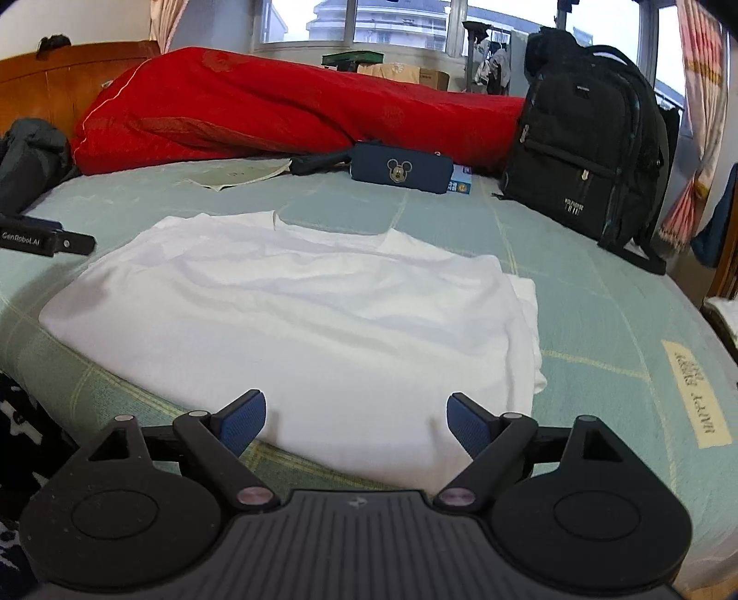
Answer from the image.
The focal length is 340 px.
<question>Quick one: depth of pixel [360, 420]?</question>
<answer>0.189 m.</answer>
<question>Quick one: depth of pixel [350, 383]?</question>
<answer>0.207 m.</answer>
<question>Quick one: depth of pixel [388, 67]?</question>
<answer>1.560 m.</answer>
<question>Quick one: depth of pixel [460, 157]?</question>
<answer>0.748 m.</answer>
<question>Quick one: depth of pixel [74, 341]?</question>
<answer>0.216 m.</answer>
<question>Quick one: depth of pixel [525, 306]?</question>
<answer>0.280 m.</answer>
